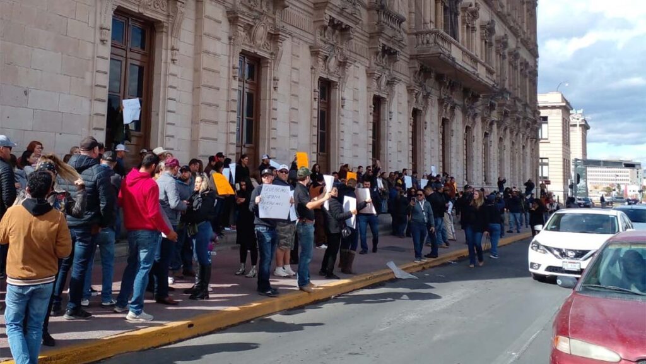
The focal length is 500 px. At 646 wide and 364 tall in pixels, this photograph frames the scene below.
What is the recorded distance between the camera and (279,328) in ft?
22.3

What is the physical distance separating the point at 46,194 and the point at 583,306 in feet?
15.4

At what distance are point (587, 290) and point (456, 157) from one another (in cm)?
2708

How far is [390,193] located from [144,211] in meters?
12.5

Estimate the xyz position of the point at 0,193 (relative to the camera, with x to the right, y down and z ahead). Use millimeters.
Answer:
(-4004, 137, 6230)

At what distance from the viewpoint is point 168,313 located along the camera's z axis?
666cm

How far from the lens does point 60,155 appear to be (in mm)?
10227

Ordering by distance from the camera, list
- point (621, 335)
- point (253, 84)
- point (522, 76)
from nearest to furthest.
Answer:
point (621, 335) < point (253, 84) < point (522, 76)

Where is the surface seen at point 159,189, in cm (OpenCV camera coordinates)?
(-225, 10, 691)

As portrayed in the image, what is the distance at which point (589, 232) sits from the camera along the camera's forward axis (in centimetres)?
1095

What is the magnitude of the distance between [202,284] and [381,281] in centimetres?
434

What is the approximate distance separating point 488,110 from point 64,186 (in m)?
35.2

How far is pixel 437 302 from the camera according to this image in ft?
28.0

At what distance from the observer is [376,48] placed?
21781 mm

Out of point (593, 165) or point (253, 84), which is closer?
point (253, 84)

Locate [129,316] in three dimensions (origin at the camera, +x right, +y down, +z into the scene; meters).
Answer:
(-2.38, 1.65, 6.17)

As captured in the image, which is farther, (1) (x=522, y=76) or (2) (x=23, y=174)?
(1) (x=522, y=76)

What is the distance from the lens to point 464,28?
32.2m

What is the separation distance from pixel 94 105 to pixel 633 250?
10.2 meters

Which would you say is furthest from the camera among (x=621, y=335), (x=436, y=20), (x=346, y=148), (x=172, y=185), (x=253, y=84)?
(x=436, y=20)

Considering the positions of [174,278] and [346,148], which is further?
[346,148]

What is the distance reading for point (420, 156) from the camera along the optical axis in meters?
26.7

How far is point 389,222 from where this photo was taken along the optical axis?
1891 centimetres
